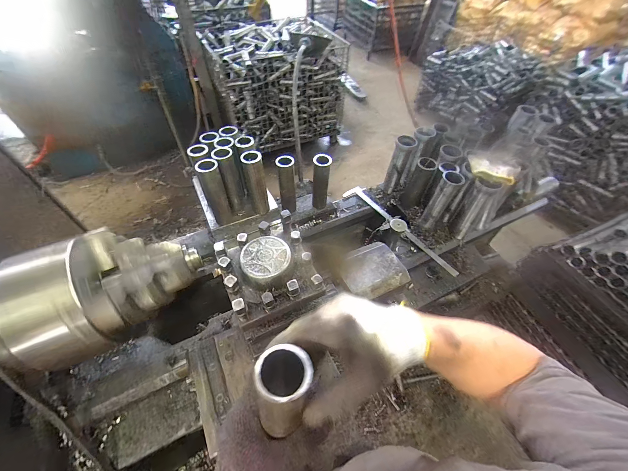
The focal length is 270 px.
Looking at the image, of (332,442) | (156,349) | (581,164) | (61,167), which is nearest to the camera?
(156,349)

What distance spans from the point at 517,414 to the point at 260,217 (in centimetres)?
59.4

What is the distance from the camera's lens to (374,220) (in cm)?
92.4

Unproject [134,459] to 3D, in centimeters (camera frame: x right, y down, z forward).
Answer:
(-35.6, 44.5, 53.1)

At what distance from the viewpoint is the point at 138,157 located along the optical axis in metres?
2.252

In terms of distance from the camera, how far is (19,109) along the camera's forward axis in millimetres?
1708

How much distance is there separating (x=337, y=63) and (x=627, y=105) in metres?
1.690

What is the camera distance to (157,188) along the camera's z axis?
6.674 feet

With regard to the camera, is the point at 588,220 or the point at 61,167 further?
the point at 61,167

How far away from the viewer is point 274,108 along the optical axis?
1.984 meters

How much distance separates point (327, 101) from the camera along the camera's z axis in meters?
2.079

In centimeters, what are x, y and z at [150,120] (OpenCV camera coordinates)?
(-133.1, -94.0, 218.2)

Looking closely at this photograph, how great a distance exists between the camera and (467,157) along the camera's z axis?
0.711m

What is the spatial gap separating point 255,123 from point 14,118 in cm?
152.4

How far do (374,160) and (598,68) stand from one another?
4.086ft

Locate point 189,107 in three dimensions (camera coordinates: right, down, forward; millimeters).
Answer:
(-932, -960, 2004)

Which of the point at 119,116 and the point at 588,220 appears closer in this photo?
the point at 588,220

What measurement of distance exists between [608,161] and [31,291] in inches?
97.31

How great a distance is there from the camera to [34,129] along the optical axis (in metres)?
1.846

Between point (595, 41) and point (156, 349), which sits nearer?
point (156, 349)

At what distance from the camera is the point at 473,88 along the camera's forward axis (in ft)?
6.786

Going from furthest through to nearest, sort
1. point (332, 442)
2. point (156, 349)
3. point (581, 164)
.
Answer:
point (581, 164)
point (332, 442)
point (156, 349)

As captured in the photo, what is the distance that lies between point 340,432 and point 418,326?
1.192 metres
